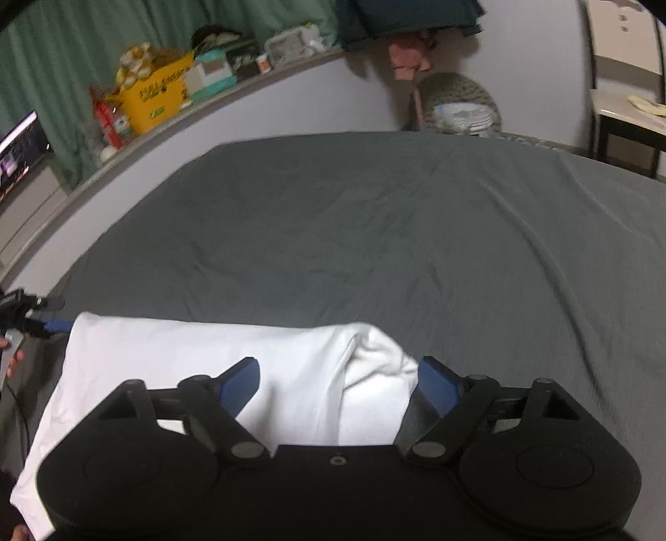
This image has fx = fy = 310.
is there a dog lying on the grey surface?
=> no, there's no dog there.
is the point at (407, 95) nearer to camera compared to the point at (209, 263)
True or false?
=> false
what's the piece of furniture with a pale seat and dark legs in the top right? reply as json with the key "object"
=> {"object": "chair"}
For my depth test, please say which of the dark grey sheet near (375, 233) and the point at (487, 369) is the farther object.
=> the dark grey sheet near (375, 233)
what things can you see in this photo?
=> there's a white cloth on a big dark grey sheet, a chair, green curtains, a ledge with a yellow container and other bits on it, a screen at the left edge, and black gripper parts in front.
